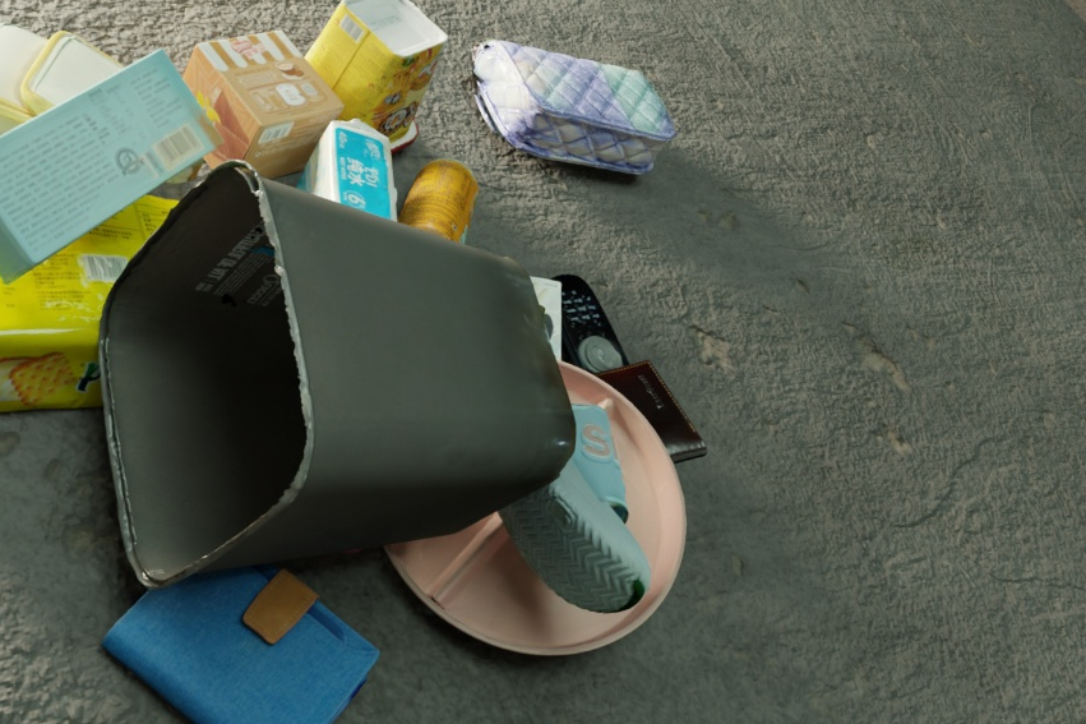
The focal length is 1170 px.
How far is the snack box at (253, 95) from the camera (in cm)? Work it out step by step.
Edge pixels: (200, 99), (340, 99)
Actual span ≈ 11.5 cm
Span in the image = 340 - 200 = 140 px
Depth = focal length * actual span / span in the image = 1170 * 11.5 / 140 = 96.1 cm
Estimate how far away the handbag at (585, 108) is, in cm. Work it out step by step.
Edge pixels: (474, 88), (674, 133)
Actual span ≈ 20.8 cm
Span in the image = sqrt((674 - 474)^2 + (133 - 88)^2) = 205 px
Depth = focal length * actual span / span in the image = 1170 * 20.8 / 205 = 118.7 cm
